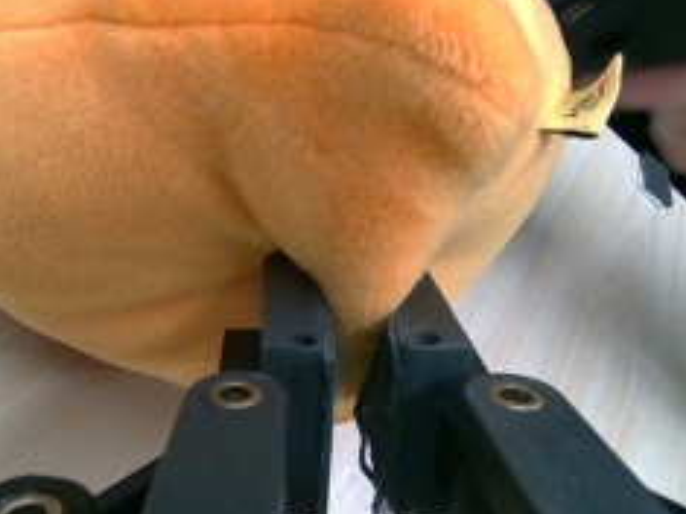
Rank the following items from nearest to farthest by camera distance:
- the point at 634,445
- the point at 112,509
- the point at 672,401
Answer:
1. the point at 112,509
2. the point at 634,445
3. the point at 672,401

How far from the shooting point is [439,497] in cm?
8.2

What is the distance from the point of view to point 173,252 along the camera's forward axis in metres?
0.10

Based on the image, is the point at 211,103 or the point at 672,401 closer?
the point at 211,103

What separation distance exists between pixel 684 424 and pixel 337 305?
246mm

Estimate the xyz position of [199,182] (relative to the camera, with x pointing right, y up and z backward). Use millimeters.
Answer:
(-22, 11, -95)

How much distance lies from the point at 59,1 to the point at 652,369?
10.99 inches

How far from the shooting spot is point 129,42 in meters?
0.09

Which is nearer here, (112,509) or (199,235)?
(112,509)

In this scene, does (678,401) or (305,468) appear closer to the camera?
(305,468)

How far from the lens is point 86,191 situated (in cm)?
8.7

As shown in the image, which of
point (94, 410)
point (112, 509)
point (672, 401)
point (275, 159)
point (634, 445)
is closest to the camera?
point (112, 509)

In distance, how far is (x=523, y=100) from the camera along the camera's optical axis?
0.260 ft

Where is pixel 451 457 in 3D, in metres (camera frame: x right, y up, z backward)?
(0.013, -0.024, -0.078)

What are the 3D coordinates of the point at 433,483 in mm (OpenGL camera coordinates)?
(11, -29, -81)

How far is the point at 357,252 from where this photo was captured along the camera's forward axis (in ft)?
0.28

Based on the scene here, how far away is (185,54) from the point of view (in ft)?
0.31

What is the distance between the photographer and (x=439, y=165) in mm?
81

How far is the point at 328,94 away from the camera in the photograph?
0.08 m

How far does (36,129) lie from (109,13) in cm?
2.4

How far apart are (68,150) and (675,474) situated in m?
0.26

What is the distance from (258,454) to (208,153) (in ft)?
0.16

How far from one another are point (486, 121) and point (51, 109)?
2.32 inches
